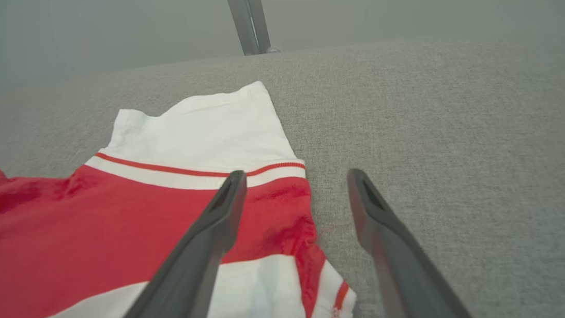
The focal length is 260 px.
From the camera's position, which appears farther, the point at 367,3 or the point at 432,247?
the point at 367,3

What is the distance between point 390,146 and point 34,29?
86.0cm

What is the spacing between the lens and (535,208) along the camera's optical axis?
128 millimetres

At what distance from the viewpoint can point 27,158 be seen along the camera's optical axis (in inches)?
9.23

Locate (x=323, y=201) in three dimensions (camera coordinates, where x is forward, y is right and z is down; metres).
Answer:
(0.151, 0.025, 0.025)

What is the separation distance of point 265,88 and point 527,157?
19.9 cm

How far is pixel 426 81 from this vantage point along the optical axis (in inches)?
8.40

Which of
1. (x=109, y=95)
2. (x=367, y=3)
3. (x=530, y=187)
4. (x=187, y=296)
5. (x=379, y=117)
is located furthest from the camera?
(x=367, y=3)

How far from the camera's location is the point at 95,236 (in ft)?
0.489

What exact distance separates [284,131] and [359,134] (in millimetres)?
56

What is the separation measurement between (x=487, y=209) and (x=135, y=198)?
206 millimetres

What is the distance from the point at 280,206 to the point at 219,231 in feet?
0.232

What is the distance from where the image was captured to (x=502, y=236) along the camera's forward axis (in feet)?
0.401

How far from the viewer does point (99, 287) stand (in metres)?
0.130

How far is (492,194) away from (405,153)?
5.1 centimetres

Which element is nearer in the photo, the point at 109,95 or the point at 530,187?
the point at 530,187

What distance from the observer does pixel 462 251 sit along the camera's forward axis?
0.397ft

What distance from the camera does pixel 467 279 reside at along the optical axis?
0.113 meters

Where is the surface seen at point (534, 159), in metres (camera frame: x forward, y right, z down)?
(0.148, 0.155, 0.000)

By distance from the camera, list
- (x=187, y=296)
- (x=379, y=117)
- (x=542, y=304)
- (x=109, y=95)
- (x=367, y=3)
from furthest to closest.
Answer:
(x=367, y=3)
(x=109, y=95)
(x=379, y=117)
(x=542, y=304)
(x=187, y=296)

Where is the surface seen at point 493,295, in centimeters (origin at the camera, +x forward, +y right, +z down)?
(10.7, 9.3, 6.1)

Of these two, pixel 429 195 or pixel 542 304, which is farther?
pixel 429 195

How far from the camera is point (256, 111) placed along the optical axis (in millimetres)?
212
